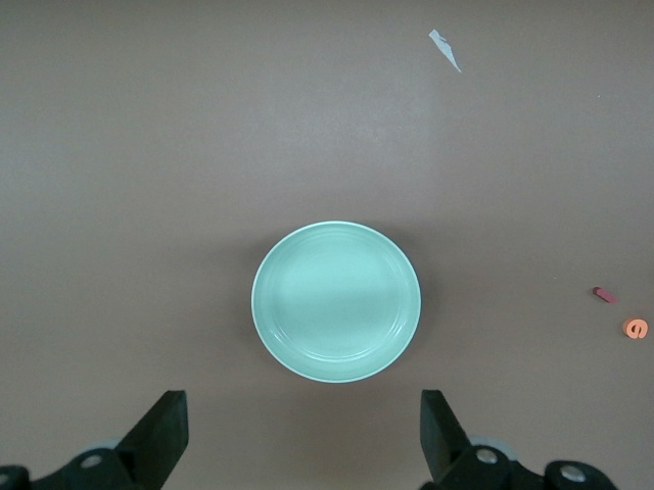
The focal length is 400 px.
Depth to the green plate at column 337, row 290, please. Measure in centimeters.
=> Somewhere near 48 cm.
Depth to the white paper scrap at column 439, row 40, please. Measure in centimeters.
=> Somewhere near 43 cm.
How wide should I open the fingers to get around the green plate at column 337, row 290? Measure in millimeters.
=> About 197 mm, judging by the image.
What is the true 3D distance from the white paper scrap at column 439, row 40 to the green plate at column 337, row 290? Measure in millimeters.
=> I'd say 306 mm.
